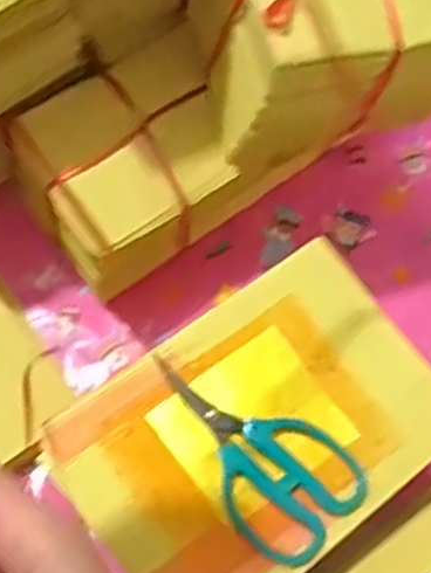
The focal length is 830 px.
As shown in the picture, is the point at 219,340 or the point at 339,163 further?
the point at 339,163

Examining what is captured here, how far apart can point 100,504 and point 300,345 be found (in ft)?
0.540

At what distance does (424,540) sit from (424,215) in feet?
0.990

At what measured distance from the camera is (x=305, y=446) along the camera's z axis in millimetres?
531

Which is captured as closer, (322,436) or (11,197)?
(322,436)

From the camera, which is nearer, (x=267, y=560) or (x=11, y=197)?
(x=267, y=560)

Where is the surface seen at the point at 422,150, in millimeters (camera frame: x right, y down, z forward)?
(182, -119, 767)

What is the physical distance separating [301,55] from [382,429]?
9.20 inches

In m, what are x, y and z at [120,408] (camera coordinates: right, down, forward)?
(-0.060, 0.078, 0.522)

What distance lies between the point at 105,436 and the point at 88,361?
0.163 meters

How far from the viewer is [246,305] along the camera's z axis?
1.812ft

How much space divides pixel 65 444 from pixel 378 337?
0.700ft

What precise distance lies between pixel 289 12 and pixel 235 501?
291mm

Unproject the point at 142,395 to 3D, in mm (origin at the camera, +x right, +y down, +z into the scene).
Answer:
(-47, 70, 527)

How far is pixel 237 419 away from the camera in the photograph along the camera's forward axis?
527 mm

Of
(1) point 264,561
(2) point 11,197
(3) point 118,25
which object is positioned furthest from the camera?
(2) point 11,197

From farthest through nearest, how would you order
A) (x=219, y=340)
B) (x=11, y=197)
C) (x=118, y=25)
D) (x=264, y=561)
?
(x=11, y=197)
(x=118, y=25)
(x=219, y=340)
(x=264, y=561)

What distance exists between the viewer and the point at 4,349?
64.3 centimetres

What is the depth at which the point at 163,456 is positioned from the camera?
514 mm

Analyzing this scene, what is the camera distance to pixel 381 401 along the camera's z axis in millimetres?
538

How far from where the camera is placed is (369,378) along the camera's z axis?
0.542 meters

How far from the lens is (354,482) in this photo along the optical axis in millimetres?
516

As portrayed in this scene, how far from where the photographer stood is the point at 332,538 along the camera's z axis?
1.655 feet
